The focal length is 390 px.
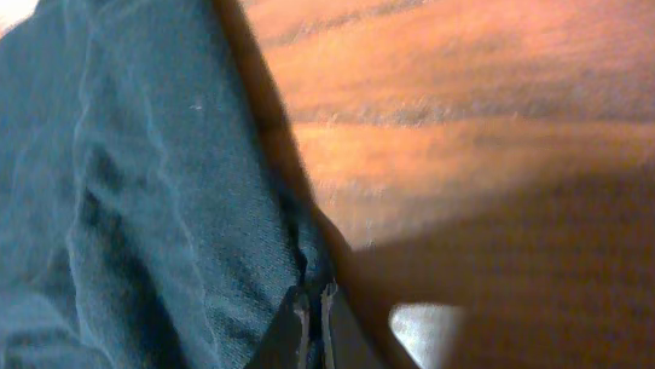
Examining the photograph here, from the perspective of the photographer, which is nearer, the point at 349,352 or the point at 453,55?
the point at 349,352

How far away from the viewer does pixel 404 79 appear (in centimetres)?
9.6

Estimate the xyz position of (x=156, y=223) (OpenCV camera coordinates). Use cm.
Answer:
(-5.8, 1.3, 13.1)

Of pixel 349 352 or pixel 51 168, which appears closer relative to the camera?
pixel 349 352

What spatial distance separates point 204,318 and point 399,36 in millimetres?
95

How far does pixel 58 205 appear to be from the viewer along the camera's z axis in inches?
6.48

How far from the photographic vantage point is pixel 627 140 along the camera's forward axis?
72 mm

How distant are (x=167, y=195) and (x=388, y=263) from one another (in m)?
0.077

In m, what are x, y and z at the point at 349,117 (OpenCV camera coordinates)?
(0.006, -0.017, 0.103)

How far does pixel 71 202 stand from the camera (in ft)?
0.518

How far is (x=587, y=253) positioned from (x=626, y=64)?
0.036 m

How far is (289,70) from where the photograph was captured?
4.52 inches

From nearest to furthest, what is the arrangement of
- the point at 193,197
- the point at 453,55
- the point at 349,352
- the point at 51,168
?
the point at 349,352 < the point at 453,55 < the point at 193,197 < the point at 51,168

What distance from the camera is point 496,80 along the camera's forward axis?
0.085 meters

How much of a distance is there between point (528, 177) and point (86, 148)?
15.4 cm

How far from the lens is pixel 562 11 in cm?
7.9

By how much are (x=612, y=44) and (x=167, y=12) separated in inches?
5.08

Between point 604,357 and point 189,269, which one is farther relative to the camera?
point 189,269

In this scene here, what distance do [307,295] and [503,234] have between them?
45 millimetres

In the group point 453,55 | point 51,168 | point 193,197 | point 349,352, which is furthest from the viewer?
point 51,168

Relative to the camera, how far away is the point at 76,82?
16.7 centimetres

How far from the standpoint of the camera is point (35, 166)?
0.178m

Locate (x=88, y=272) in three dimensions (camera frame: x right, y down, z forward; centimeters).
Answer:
(-8.4, 3.1, 13.5)
